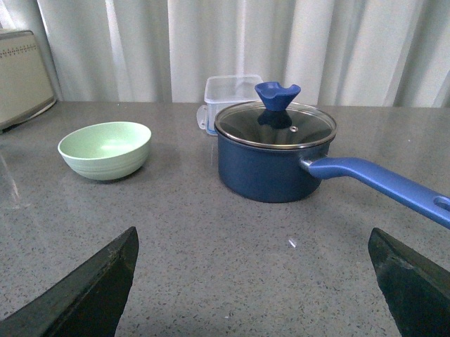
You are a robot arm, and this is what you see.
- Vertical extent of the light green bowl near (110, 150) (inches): 2.2
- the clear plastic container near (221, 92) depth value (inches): 29.2
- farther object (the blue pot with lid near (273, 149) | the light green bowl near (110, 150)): light green bowl
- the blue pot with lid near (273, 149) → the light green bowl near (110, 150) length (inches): 11.9
